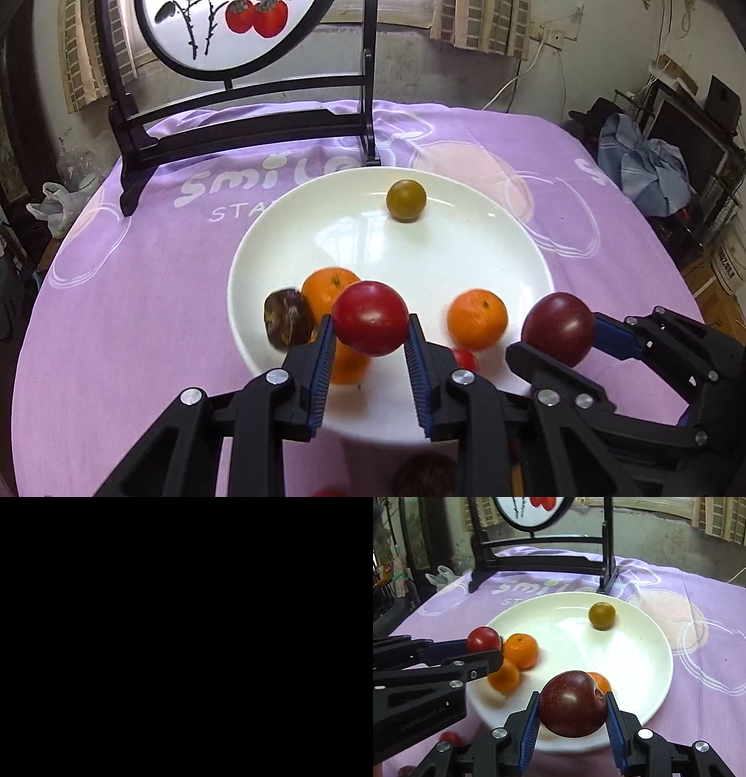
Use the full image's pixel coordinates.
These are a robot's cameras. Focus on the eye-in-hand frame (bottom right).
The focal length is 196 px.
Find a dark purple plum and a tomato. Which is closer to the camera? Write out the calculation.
Dark purple plum: pixel (572, 704), depth ≈ 9.5 cm
Tomato: pixel (483, 639), depth ≈ 14.7 cm
Depths: 9.5 < 14.7
Closer: dark purple plum
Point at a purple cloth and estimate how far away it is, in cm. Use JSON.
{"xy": [731, 701], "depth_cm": 17.8}
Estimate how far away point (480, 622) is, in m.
0.337
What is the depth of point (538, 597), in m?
0.320
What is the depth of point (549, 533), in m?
0.973
